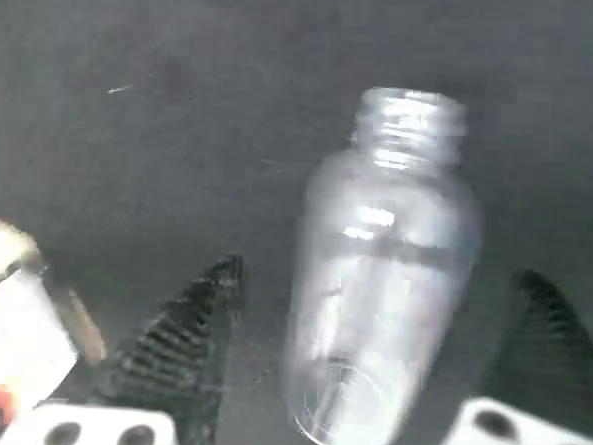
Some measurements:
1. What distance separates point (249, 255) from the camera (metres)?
That's 0.167 metres.
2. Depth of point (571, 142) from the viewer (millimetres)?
It's roughly 132 millimetres from the lens.
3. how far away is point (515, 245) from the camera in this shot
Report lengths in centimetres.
15.0 centimetres, roughly.
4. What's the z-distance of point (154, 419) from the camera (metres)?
Point (154, 419) sits about 0.077 metres away.
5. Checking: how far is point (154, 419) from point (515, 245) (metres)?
Somewhere around 0.123 metres.
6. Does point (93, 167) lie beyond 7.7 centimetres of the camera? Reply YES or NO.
YES.
